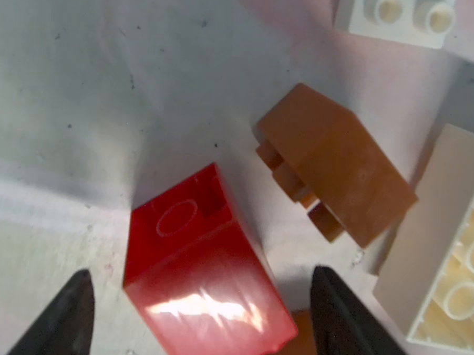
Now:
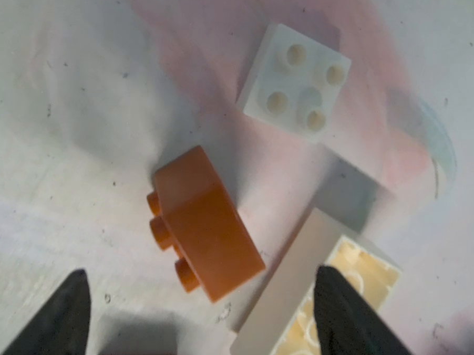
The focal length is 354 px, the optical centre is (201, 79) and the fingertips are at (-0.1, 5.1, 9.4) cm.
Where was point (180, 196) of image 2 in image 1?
[304, 141]
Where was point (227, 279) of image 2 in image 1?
[375, 218]
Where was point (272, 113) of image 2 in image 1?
[385, 23]
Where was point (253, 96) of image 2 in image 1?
[358, 9]
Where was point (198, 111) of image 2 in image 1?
[292, 44]
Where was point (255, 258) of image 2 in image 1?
[406, 190]
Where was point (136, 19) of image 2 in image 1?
out of view
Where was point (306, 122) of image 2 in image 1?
[428, 24]
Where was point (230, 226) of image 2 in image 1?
[370, 161]
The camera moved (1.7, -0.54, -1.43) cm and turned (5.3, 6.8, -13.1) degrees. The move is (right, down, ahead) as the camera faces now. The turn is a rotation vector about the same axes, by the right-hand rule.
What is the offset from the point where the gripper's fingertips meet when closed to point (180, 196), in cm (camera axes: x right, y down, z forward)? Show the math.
Match in image 1: (304, 141)
Lens distortion: small
With the camera's turn undone = (304, 141) rotated by (-5.3, -6.8, 13.1) degrees = (242, 190)
Parallax in x = 242 - 180 = 62 px
Pixels from centre = 242 - 201 = 41 px
Depth = (focal length * move right - pixels from centre * move ahead) / parallax = (354 * 1.7 - 41 * (-1.43)) / 62 = (601.8 - (-58.63)) / 62 = 660.43 / 62 = 10.7 cm
Right of the camera ~ -0.6 cm
Down from the camera ~ 3.3 cm
From the fingertips = (right, down, depth) - fingertips = (-0.6, 3.3, 10.7) - (-0.1, 5.1, 9.4) = (-0.5, -1.8, 1.3) cm
If I closed now, would that point be between the fingertips? no
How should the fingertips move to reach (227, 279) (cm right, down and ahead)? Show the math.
Match in image 1: (375, 218)
Lens distortion: small
With the camera's turn undone = (375, 218) rotated by (-5.3, -6.8, 13.1) degrees = (293, 282)
Parallax in x = 293 - 227 = 66 px
Pixels from centre = 293 - 201 = 92 px
Depth = (focal length * move right - pixels from centre * move ahead) / parallax = (354 * 1.7 - 92 * (-1.43)) / 66 = (601.8 - (-131.56)) / 66 = 733.36 / 66 = 11.1 cm
Right of the camera ~ 0.8 cm
Down from the camera ~ 5.8 cm
From the fingertips = (right, down, depth) - fingertips = (0.8, 5.8, 11.1) - (-0.1, 5.1, 9.4) = (0.9, 0.7, 1.7) cm
If I closed now, would that point be between the fingertips? maybe
